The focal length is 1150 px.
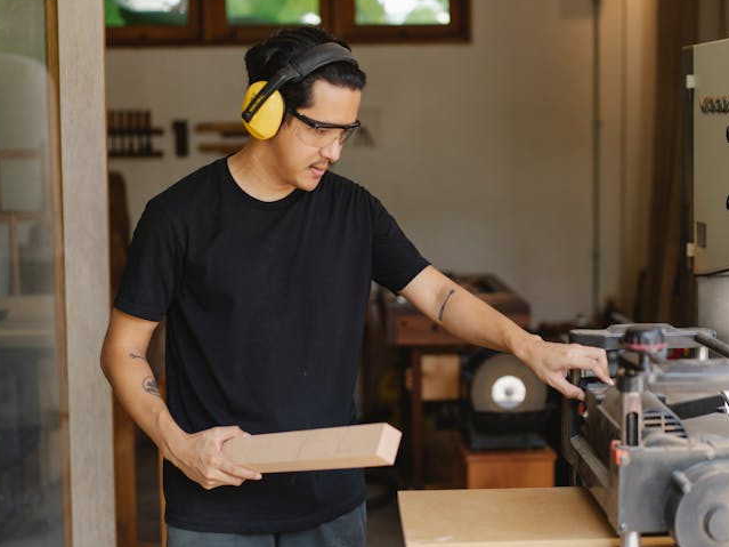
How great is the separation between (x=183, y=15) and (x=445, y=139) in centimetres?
162

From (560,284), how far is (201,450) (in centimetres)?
485

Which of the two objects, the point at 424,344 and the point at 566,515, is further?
the point at 424,344

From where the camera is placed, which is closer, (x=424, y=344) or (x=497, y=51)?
(x=424, y=344)

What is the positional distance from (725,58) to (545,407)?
2054 millimetres

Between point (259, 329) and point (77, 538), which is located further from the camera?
point (77, 538)

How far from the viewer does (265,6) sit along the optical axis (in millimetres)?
6410

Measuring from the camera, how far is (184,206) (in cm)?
205

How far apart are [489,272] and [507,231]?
25 centimetres

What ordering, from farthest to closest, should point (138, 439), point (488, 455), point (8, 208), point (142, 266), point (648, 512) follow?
1. point (138, 439)
2. point (488, 455)
3. point (8, 208)
4. point (142, 266)
5. point (648, 512)

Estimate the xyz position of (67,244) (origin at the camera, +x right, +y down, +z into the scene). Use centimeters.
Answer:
(-75, -7, 292)

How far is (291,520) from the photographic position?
2.09 m

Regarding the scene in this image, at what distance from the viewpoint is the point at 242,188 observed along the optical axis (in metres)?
2.09

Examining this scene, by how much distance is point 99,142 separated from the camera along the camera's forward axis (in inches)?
115

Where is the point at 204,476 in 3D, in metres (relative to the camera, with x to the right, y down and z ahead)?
(-0.26, 0.33, 1.86)

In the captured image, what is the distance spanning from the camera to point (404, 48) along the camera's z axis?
6.39 metres

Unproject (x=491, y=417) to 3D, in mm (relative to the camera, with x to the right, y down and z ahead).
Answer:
(444, 503, 4036)

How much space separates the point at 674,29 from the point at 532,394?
2134mm

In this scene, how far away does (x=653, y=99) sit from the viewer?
5.65 metres

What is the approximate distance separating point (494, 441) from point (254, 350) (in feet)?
7.10

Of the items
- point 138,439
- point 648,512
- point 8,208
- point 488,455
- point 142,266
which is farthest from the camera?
point 138,439

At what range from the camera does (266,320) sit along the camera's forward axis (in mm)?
2074

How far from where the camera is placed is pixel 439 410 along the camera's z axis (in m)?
5.44
